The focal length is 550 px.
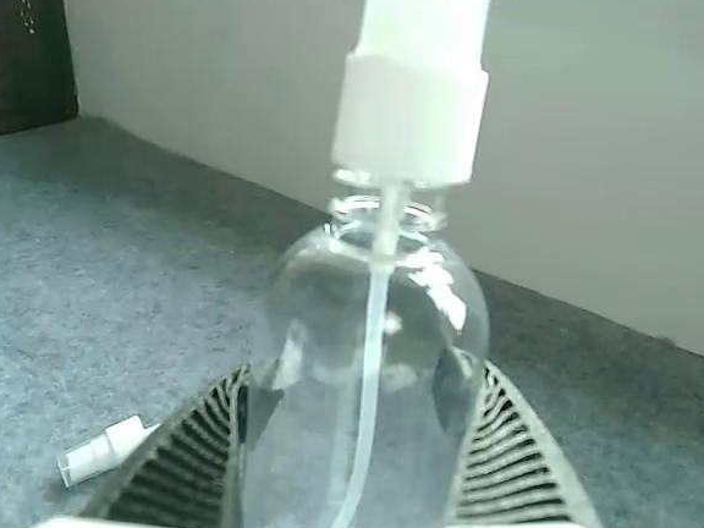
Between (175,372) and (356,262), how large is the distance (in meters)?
0.29

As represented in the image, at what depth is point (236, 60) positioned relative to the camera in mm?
551

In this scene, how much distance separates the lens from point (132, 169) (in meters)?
0.60

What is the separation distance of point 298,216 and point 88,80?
0.36 meters

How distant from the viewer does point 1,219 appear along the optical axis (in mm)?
489

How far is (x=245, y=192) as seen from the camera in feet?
1.90

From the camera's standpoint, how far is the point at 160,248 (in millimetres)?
474

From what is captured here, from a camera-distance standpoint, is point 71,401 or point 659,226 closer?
point 71,401

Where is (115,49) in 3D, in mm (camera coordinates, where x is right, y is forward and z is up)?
(-274, 642, 249)

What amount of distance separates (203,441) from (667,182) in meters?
0.39

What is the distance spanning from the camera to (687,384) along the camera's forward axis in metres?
0.39

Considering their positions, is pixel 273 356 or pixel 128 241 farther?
pixel 128 241

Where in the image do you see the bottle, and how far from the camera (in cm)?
[363,320], 9.0 cm

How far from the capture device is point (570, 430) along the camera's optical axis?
340mm

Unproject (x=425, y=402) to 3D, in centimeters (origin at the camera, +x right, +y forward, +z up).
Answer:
(1.3, 9.7, -2.4)

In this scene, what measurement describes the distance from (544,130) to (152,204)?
365 mm

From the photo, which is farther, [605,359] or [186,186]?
[186,186]

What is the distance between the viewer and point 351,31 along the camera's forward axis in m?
0.47
